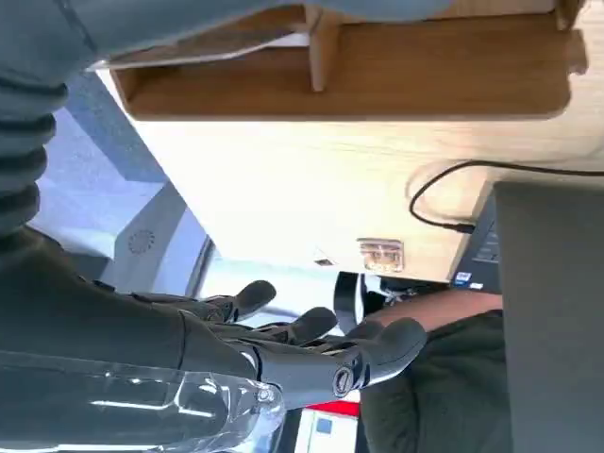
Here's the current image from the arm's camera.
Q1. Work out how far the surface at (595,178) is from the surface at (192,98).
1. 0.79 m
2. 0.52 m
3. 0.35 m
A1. 3. 0.35 m

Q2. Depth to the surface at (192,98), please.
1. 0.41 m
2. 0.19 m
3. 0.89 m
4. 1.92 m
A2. 2. 0.19 m

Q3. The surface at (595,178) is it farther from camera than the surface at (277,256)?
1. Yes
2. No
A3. 2. No

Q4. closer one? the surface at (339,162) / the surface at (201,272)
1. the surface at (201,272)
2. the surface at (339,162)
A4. 2. the surface at (339,162)

